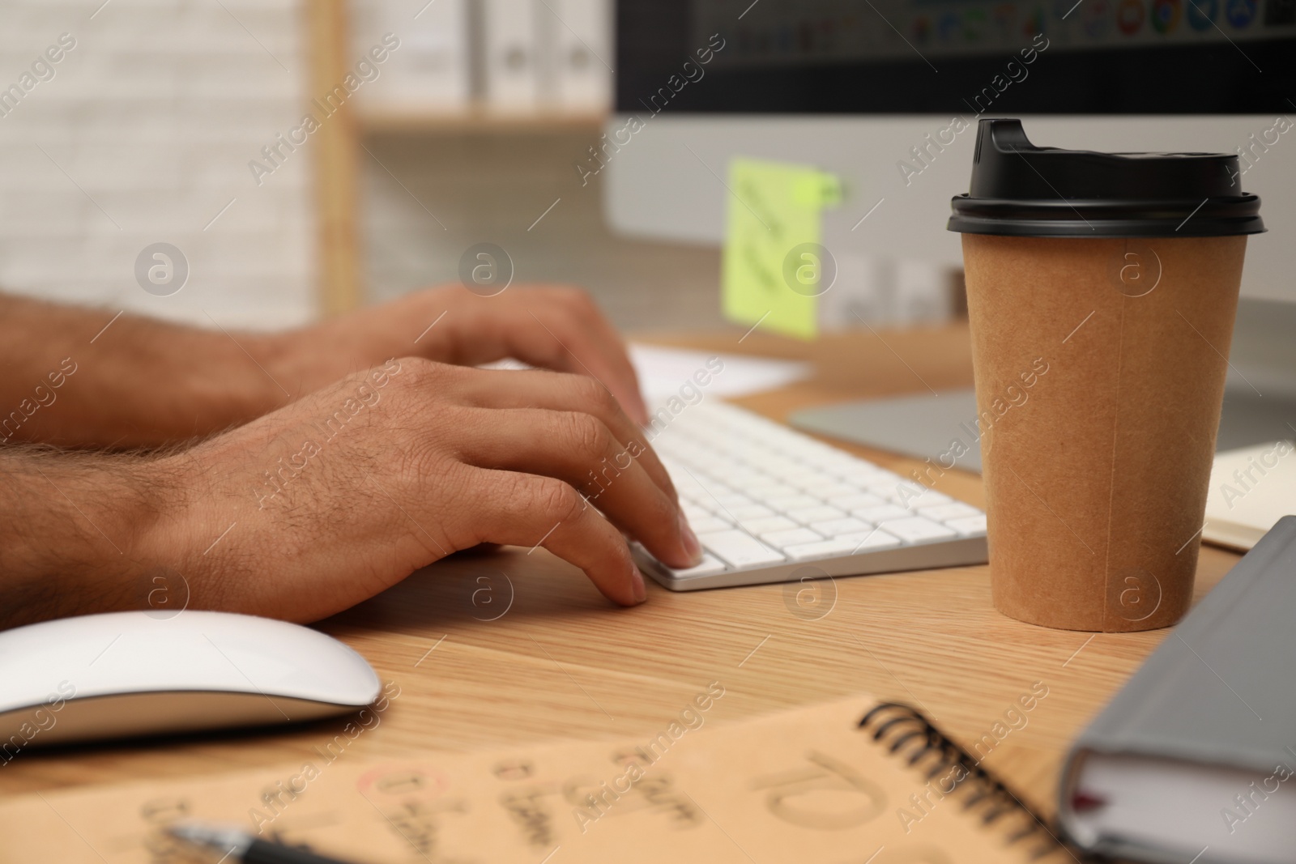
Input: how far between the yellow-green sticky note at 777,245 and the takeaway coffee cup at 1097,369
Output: 32.9 cm
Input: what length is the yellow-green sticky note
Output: 7.6 cm
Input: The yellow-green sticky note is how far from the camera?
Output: 78.3 cm
